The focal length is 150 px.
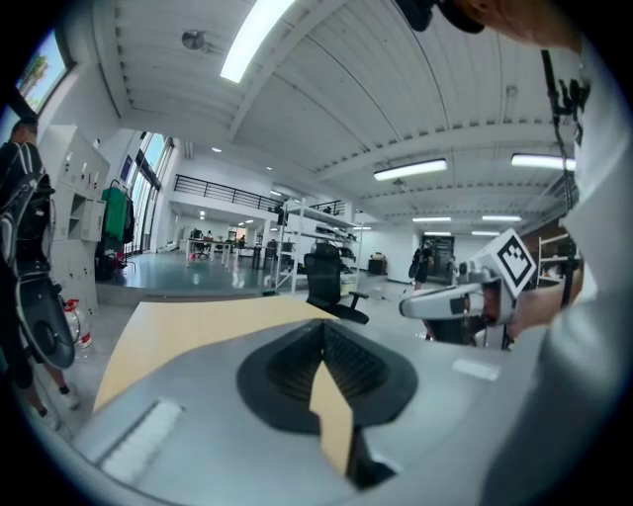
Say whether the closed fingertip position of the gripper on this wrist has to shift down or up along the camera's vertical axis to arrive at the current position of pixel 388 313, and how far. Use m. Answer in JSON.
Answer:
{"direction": "down", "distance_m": 1.181}

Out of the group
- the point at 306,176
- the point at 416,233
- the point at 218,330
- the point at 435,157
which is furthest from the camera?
the point at 416,233

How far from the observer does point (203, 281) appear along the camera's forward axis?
236.5cm

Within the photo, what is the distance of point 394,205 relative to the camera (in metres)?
4.06

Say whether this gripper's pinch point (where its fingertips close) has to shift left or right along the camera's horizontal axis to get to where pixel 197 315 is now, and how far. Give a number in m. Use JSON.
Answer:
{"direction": "left", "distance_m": 0.582}

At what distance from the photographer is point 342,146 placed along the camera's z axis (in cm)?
206.1

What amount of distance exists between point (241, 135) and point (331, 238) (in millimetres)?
2367

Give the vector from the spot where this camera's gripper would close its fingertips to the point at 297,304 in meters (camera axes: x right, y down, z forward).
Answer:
(-0.140, 0.326, 0.851)

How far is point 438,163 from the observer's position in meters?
1.47

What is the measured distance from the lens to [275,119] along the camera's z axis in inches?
61.67

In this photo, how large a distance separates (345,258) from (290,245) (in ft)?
7.22

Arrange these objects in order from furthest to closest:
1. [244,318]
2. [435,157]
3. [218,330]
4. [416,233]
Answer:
[416,233] → [435,157] → [244,318] → [218,330]

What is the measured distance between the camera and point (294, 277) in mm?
2298

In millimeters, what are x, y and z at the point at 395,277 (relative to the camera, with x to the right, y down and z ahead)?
(2953, 1086, 5213)

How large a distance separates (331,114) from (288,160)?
52.48 inches

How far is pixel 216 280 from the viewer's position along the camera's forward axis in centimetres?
258.9

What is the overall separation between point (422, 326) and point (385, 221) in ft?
12.03

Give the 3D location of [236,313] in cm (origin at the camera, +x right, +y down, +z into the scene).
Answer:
(-42.0, 34.3, 69.2)

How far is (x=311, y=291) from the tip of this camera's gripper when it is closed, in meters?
1.34

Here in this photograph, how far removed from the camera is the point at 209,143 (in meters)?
1.68

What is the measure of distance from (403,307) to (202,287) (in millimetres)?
2843

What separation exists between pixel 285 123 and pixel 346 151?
1056 mm

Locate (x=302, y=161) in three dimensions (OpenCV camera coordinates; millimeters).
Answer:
(-282, -1663, 2603)

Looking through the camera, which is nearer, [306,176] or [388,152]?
[388,152]

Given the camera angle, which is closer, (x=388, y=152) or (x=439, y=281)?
(x=388, y=152)

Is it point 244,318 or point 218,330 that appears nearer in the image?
point 218,330

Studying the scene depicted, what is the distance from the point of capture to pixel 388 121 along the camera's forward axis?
1380 millimetres
